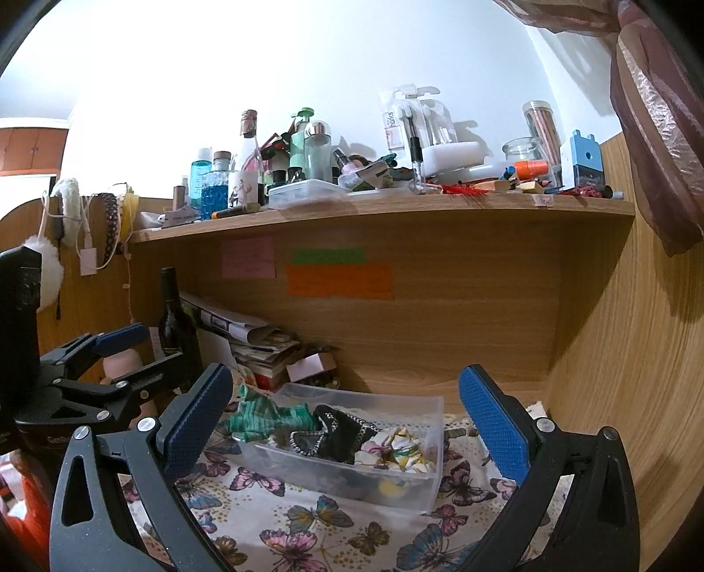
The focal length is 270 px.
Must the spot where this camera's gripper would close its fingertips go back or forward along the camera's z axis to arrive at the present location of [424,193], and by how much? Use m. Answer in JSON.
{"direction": "forward", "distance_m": 0.108}

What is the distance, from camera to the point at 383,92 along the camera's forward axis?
1.237 ft

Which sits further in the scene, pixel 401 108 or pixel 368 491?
pixel 401 108

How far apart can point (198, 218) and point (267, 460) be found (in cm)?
38.3

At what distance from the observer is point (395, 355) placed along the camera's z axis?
19.59 inches

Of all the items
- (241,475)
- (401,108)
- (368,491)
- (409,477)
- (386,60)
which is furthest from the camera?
(386,60)

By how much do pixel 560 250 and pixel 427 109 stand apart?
331 millimetres

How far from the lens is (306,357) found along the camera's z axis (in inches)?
18.81

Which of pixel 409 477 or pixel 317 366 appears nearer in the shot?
pixel 409 477

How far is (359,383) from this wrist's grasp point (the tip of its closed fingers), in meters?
0.428

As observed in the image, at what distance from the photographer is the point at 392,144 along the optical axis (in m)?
0.393

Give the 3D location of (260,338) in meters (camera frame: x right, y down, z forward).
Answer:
(-0.160, 0.087, 0.488)

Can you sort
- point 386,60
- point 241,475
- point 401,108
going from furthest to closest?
point 386,60
point 401,108
point 241,475

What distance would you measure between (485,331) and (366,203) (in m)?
0.333

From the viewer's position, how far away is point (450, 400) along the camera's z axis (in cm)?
47.6

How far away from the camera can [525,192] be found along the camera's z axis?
0.204m

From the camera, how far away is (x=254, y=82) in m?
0.501

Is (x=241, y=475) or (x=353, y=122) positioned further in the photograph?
(x=353, y=122)

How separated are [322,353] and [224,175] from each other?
0.348 m

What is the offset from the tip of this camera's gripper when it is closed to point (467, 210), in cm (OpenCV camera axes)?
(11.6, -11.4, 10.6)

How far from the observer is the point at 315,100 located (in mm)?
470

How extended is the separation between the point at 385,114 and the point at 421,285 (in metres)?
0.304

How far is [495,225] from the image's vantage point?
15.70 inches

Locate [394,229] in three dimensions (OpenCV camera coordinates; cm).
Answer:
(8.4, -10.9, 45.6)

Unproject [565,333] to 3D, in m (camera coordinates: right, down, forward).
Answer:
(0.373, 0.070, 0.347)

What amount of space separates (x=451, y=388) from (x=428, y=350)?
94 millimetres

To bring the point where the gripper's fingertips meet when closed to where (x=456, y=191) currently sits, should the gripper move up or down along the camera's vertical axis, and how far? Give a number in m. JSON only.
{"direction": "up", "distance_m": 0.130}
